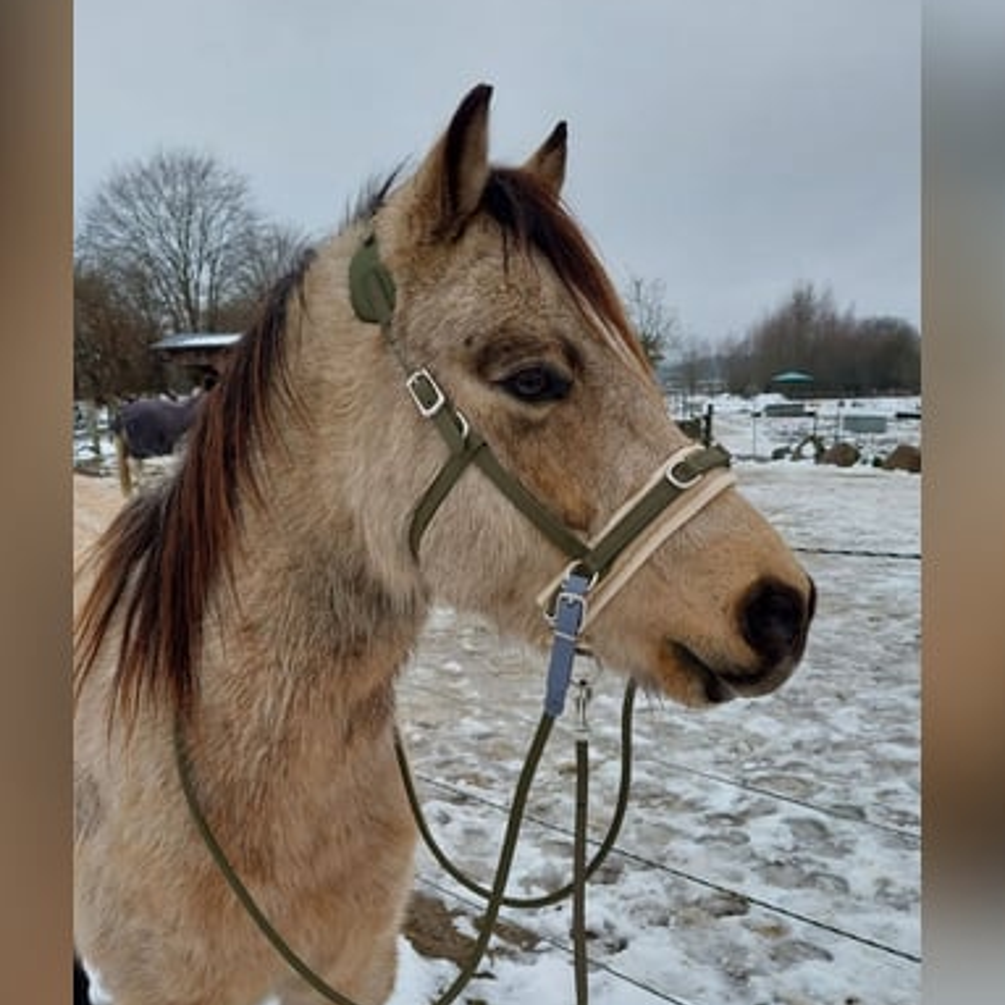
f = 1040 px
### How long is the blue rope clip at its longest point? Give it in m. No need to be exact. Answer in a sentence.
I'd put the blue rope clip at 0.14 metres.

